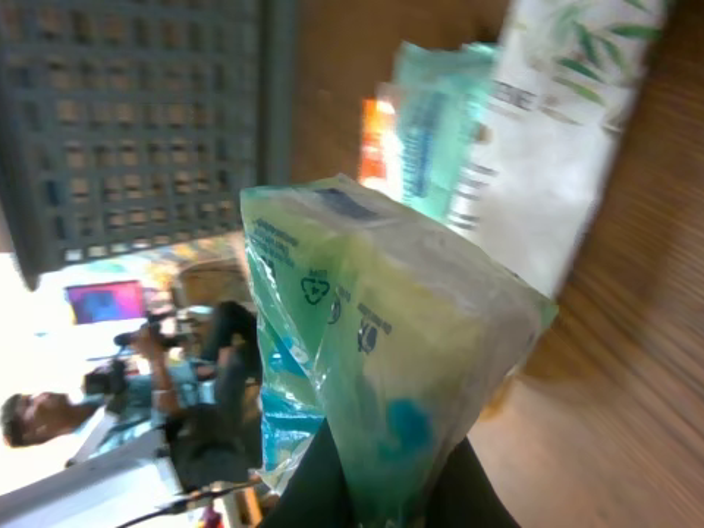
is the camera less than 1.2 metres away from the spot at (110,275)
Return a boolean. False
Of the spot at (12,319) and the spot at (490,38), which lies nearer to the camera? The spot at (490,38).
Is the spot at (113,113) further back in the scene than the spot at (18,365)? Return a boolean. False
